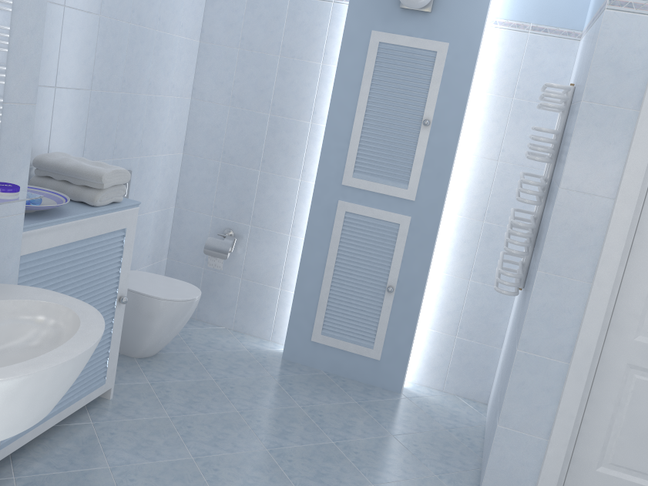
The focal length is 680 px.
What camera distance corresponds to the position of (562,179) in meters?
2.61

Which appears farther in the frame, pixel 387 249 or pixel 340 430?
pixel 387 249

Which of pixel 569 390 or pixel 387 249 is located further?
pixel 387 249

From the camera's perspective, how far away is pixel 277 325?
412 centimetres

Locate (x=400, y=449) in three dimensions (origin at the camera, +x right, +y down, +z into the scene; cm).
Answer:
(35, 95, 318)

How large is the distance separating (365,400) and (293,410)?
0.45m

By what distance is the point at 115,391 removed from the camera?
3.18m

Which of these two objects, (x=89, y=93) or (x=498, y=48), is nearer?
(x=89, y=93)

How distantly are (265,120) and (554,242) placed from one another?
1907 mm

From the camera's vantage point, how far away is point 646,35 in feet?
8.04

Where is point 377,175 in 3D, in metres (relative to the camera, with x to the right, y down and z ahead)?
(0.28, -0.36, 3.61)

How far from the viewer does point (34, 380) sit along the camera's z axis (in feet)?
4.77

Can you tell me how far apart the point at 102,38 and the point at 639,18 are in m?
2.23

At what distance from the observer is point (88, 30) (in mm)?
2948

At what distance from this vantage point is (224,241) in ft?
13.1

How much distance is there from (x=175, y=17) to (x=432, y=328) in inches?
87.3

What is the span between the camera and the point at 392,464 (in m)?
3.03

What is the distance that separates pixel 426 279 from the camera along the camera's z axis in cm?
363

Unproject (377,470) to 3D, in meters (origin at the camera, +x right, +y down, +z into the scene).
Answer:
(0.23, 0.97, 2.96)

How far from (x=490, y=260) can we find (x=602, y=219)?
45.3 inches

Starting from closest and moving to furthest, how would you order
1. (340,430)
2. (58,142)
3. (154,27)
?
(58,142)
(340,430)
(154,27)

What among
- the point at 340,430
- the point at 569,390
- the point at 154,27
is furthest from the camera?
the point at 154,27

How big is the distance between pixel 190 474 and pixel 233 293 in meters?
1.61
